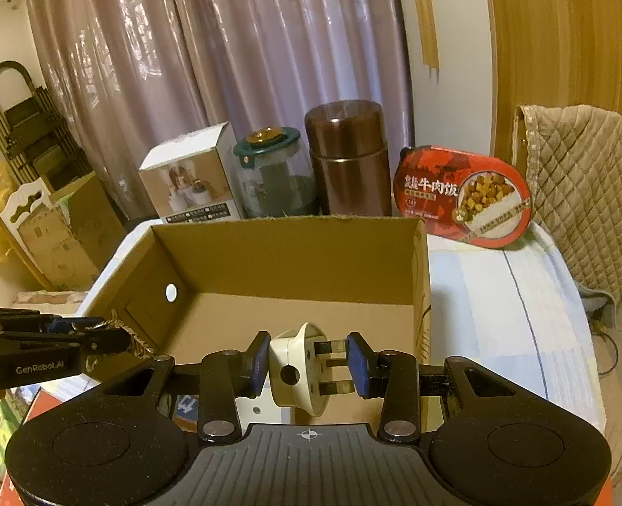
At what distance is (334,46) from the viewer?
3.267ft

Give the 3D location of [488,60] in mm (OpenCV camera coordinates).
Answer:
(286, -314, 367)

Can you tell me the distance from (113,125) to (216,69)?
0.699 meters

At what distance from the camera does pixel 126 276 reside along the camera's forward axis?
32.3 centimetres

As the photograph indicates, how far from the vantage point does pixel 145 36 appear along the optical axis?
3.284ft

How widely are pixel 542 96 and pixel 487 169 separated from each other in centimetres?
20.8

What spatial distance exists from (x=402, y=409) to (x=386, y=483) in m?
0.024

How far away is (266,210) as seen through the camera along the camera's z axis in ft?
1.488

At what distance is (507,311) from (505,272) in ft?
0.221

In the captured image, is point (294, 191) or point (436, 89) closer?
point (294, 191)

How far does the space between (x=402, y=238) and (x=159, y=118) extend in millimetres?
1445

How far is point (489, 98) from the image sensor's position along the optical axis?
0.408m

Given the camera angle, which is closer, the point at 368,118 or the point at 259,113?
the point at 368,118

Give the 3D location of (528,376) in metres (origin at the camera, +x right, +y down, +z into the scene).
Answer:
(0.233, 0.128, 0.250)

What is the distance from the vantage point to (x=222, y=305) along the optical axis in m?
0.416

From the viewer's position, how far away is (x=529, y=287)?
0.332 meters

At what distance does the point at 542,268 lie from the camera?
0.346 metres

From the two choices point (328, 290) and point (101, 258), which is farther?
point (101, 258)

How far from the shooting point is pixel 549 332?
277 mm

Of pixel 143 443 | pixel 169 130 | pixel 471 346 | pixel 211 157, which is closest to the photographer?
pixel 143 443

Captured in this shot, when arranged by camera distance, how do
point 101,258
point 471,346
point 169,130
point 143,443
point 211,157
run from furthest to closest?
point 169,130 > point 101,258 > point 211,157 > point 471,346 > point 143,443

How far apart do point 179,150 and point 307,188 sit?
204 millimetres

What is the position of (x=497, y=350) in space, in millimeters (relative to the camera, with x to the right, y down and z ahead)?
(206, 105, 285)
